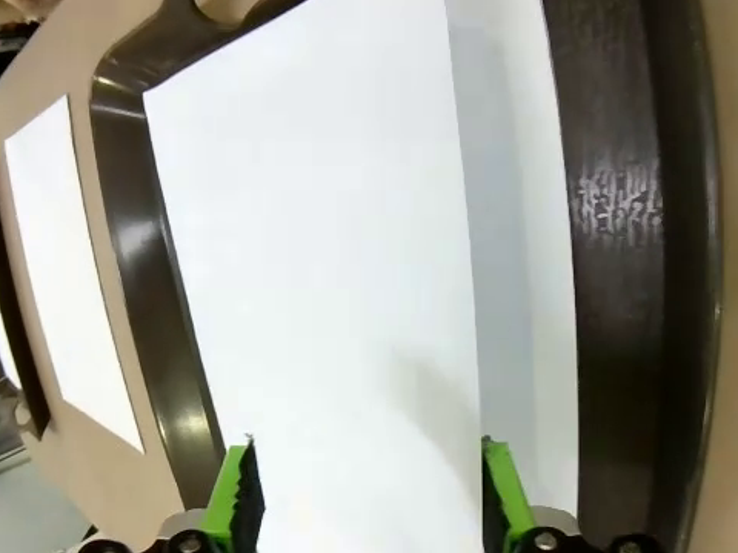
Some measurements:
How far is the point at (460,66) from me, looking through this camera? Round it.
The point at (460,66) sits about 16 cm away.
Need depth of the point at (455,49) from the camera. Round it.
Maybe 15 cm.
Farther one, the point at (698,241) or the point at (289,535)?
The point at (289,535) is the farther one.
